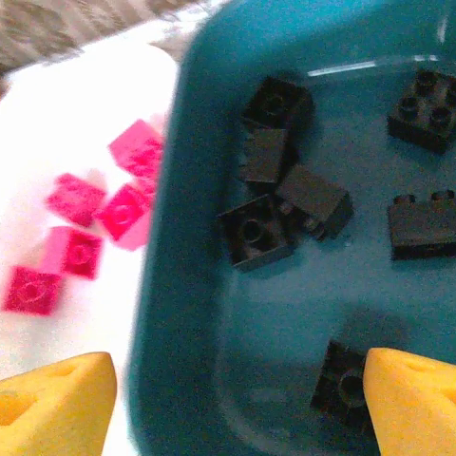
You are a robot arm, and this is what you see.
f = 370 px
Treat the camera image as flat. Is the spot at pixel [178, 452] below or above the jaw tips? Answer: In the camera image, the spot at pixel [178, 452] is below the jaw tips.
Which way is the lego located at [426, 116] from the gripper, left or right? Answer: Right, I think.
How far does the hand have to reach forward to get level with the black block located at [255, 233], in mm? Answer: 109 millimetres or so.
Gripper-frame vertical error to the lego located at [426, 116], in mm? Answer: The up/down move of the end effector in its own frame that lines it up with the lego located at [426, 116] is 44 millimetres up.
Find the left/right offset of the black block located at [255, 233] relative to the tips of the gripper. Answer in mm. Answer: Estimate: 10 millimetres to the right.
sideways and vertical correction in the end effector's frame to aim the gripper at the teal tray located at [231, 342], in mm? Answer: Aligning the claw with the teal tray located at [231, 342] in gripper coordinates takes 3 millimetres to the left and 73 millimetres down.
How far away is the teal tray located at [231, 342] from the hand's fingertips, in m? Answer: Around 0.12 metres to the teal tray located at [231, 342].
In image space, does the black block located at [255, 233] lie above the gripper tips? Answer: Yes.
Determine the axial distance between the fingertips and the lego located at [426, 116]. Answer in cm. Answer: I'd say 12 centimetres.
